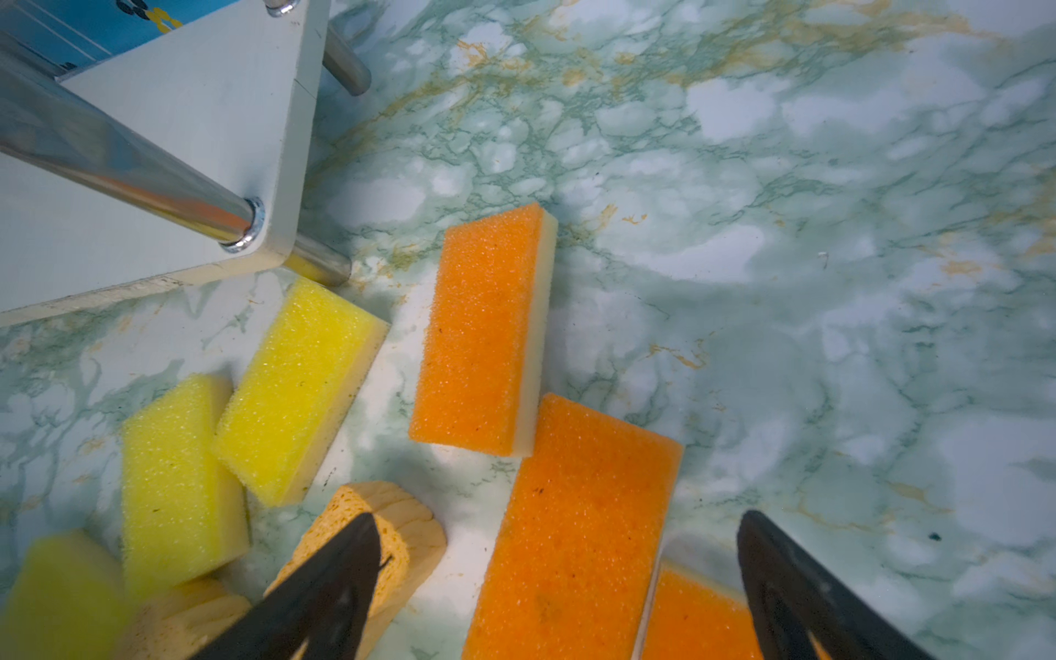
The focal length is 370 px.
width across the yellow sponge at x=313, y=358 (mm): 71
estimated depth of the orange sponge at x=570, y=569 (mm): 157
the yellow sponge at x=313, y=358 / the orange sponge at x=570, y=569 distance (mm): 185
